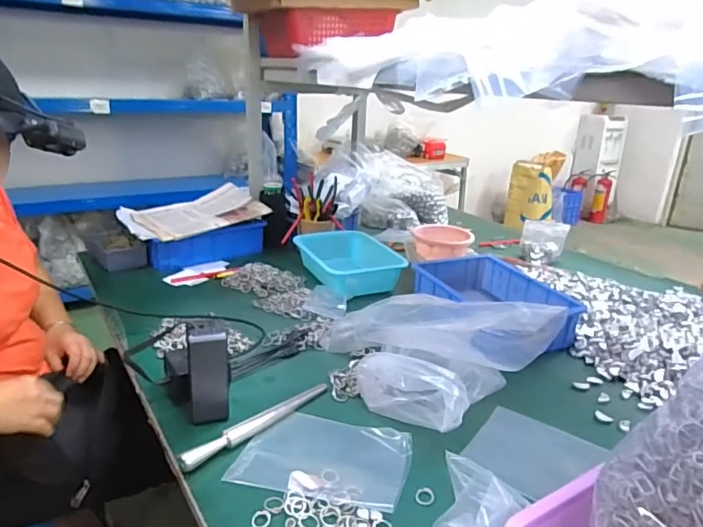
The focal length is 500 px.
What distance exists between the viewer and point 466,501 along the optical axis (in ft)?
1.689

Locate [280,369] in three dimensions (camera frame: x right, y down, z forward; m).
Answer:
(-0.116, 0.174, 0.818)

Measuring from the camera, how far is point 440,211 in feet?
5.190

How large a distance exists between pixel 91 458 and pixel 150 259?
0.490 m

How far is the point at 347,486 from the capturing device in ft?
1.867

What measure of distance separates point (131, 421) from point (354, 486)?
47.0 cm

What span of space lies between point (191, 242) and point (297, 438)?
0.680 meters

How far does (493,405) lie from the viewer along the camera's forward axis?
0.752 meters

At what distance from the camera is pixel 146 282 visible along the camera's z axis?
3.639 feet

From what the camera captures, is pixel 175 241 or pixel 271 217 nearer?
pixel 175 241

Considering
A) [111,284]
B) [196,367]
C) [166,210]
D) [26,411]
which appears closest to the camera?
[196,367]

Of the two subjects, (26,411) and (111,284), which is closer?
(26,411)

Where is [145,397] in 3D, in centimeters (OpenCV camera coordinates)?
(-29.4, 19.2, 71.7)

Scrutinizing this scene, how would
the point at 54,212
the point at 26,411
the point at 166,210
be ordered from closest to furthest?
the point at 26,411 → the point at 166,210 → the point at 54,212

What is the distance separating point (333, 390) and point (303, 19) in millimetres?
774

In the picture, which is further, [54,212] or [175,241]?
[54,212]

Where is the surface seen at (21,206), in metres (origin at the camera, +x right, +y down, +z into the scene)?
(-1.493, -0.256, 2.265)

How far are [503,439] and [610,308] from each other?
0.476m

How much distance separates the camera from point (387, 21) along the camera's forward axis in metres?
1.126

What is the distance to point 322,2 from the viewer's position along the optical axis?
3.420 ft

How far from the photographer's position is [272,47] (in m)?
1.200

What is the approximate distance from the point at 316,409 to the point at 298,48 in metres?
0.717

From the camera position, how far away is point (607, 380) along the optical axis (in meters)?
0.818
